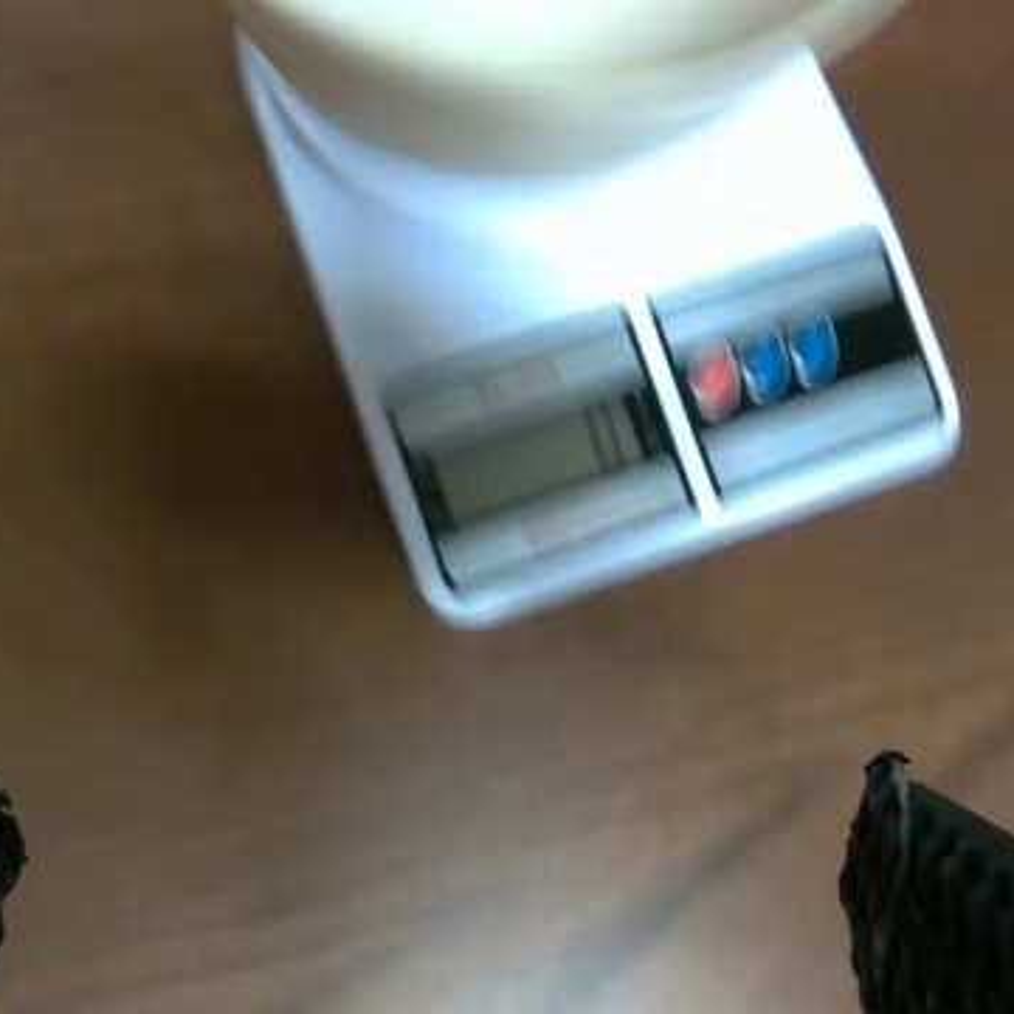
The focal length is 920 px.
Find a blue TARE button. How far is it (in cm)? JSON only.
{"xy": [815, 339], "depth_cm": 23.9}
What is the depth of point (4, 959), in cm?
21.8
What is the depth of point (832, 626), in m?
0.24
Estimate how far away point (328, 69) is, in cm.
16.7
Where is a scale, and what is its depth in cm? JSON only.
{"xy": [635, 339], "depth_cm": 23.5}
